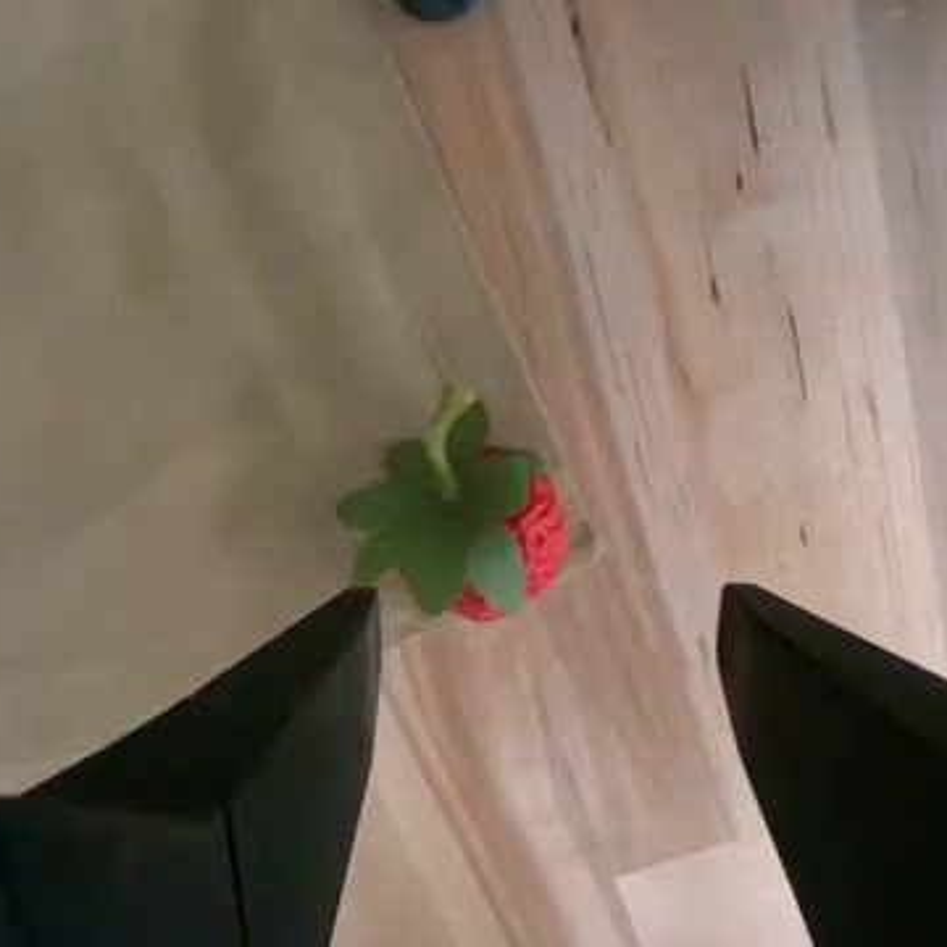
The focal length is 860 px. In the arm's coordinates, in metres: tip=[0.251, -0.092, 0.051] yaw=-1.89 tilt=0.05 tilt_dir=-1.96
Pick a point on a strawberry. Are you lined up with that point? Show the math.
Strawberry: pixel (459, 522)
Where the gripper would land: (525, 503)
Offset right in the image ≈ -0.011 m
Offset up in the image ≈ -0.003 m
Image right, in the arm's axes = (cos(yaw), sin(yaw)) = (cos(-1.89), sin(-1.89)) = (-0.314, -0.949)
Image up, in the arm's axes = (-sin(yaw), cos(yaw)) = (0.949, -0.314)
Move = offset right × image right + offset up × image up = -0.011 × (-0.314, -0.949) + (-0.003) × (0.949, -0.314) = (0.001, 0.011) m
New position = tip + move = (0.251, -0.092) + (0.001, 0.011) = (0.252, -0.081) m
Distance to move = √(0.001² + 0.011²) = 0.011 m
Lined up (within 0.02 m)? 0.011 < 0.02, so yes
